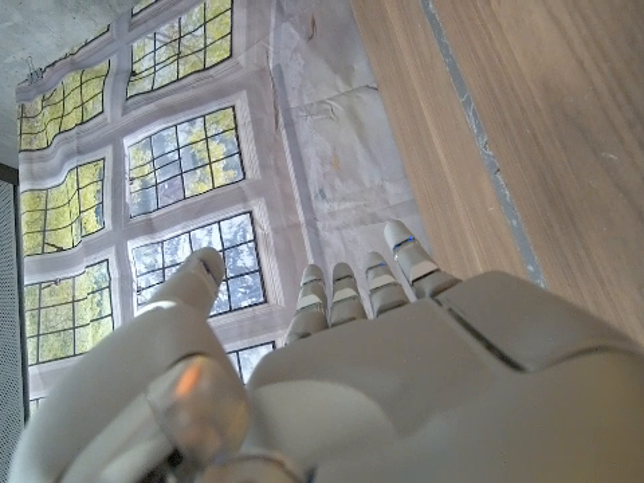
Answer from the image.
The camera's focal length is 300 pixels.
In terms of depth, which comes first from the camera: pixel <636, 278> or pixel <79, 67>?
pixel <636, 278>
Give the 3D distance separating pixel <7, 222> and pixel <79, 67>. Answer in inches. Roughly is fine. Write numbers in words.
thirty-six inches
What depth does the camera see pixel <581, 251> at in inches? Roughly is fine. Write numbers in words.
eight inches
Looking at this photo, what's the depth of pixel <101, 290> in inches? Roughly is fine. Write numbers in words.
twenty-three inches
Pixel <558, 152> is how far from the camera in inches? Roughly is fine. Write numbers in words.
eight inches
distance from camera to pixel <141, 66> in inches? Roughly is fine. Write numbers in words.
twenty-eight inches
Straight-line distance, pixel <101, 290> to pixel <581, 251> in inches? Roughly is fine. Write numbers in words.
twenty-nine inches
